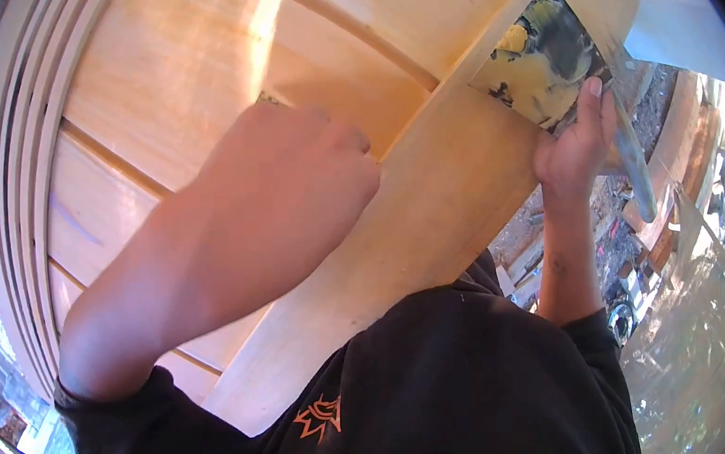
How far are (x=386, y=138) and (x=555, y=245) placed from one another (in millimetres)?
189

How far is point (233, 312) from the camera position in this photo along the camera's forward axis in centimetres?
9.9

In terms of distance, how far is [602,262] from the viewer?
5.592 feet

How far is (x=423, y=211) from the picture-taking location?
249mm

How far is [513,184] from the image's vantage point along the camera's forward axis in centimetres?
24.7

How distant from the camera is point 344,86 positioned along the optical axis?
0.22m

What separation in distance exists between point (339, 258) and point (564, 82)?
254mm

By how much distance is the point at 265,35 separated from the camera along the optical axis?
18.4cm

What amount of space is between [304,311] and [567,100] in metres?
0.32

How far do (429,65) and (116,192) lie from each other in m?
0.32

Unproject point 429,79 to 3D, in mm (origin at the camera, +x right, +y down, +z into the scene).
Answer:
(58, -124, 217)

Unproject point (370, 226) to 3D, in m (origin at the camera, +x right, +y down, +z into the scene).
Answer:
(0.007, 0.000, 0.249)

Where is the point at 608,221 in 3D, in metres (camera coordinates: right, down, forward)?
(1.857, -0.082, 1.571)

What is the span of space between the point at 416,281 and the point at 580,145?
198 millimetres

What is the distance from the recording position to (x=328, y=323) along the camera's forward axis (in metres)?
0.29

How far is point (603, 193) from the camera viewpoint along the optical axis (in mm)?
1499

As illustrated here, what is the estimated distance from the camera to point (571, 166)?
0.18m

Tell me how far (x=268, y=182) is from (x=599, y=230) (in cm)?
232.9
